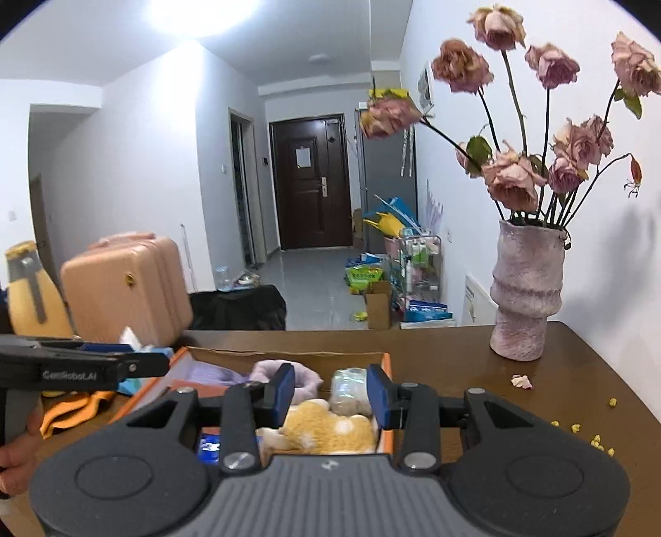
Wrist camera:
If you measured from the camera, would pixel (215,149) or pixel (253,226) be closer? pixel (215,149)
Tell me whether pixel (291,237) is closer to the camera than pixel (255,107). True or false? false
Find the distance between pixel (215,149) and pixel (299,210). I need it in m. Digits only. 2.02
